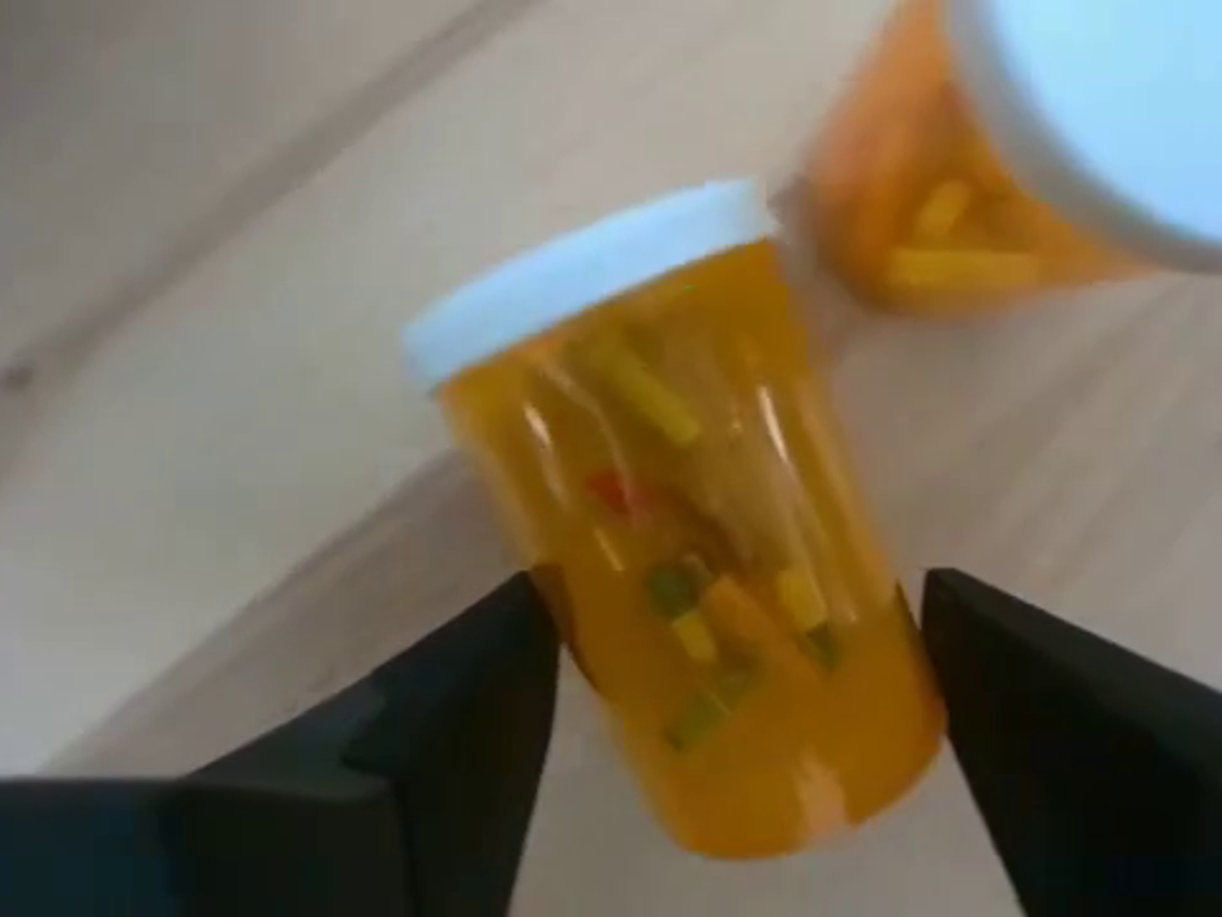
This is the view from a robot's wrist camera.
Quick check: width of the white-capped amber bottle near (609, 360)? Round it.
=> About 0.04 m.
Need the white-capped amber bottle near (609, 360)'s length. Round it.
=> About 0.07 m.
